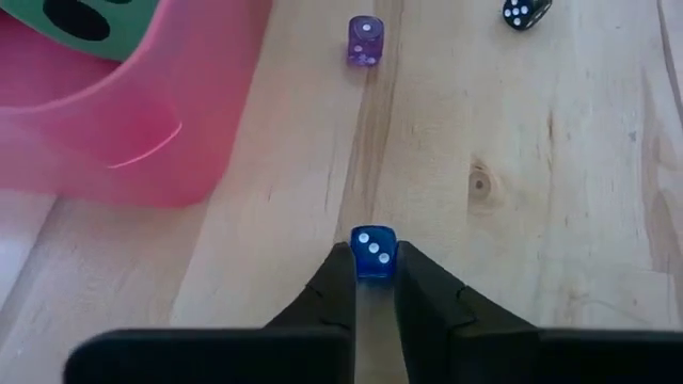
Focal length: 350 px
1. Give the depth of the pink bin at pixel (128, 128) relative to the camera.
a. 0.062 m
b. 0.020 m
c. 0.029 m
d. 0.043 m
a
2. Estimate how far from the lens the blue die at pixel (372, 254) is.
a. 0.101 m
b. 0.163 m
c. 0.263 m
a
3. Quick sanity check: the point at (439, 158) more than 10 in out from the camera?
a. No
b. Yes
a
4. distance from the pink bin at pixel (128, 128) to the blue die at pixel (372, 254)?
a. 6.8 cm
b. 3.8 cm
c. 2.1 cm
a
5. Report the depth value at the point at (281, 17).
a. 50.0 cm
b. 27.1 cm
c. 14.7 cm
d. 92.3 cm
c
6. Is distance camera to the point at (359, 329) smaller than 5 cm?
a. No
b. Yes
a
